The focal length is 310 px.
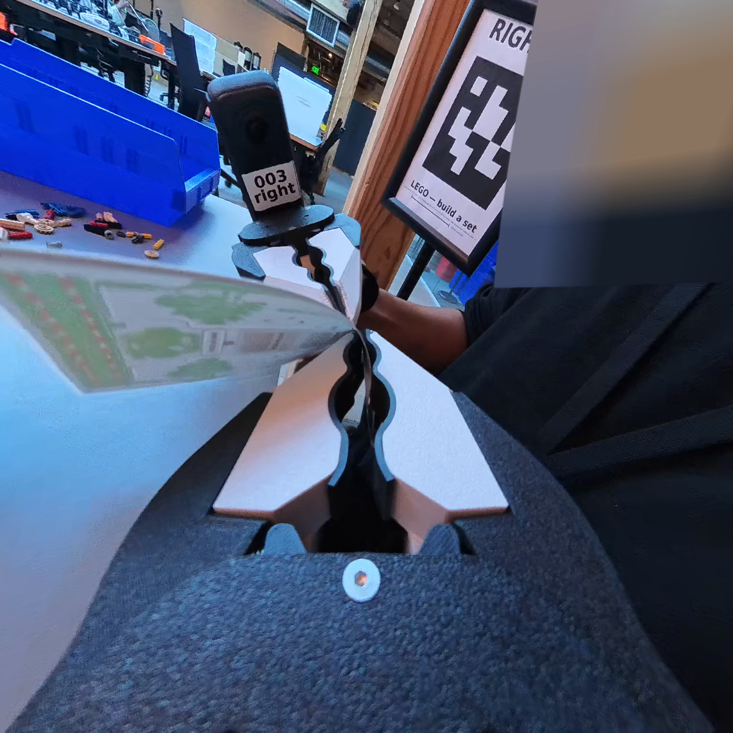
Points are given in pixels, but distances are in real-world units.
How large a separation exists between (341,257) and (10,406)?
0.198m

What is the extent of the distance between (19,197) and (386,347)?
445mm

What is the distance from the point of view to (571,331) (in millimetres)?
228

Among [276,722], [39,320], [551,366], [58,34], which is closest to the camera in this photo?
[276,722]

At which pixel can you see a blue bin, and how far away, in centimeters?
(99, 139), 32.7 centimeters

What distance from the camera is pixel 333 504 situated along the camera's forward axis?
7.2cm

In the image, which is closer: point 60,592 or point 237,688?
point 237,688

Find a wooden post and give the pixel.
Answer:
[396,139]

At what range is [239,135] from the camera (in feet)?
0.655

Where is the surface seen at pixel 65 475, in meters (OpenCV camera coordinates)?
(-0.150, 0.054, 0.153)

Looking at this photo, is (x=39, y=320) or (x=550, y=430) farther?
(x=550, y=430)

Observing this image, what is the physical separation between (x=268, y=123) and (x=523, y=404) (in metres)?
0.264

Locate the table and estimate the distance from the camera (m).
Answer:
(191,243), 0.392 m

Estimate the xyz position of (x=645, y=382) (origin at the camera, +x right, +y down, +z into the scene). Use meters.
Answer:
(0.158, 0.009, 0.175)

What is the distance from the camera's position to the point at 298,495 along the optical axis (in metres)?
0.066

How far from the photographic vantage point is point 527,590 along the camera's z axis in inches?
1.91

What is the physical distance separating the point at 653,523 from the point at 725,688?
0.054 meters

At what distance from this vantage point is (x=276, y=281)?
174mm

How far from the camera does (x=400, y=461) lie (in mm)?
75

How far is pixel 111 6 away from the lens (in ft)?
9.292
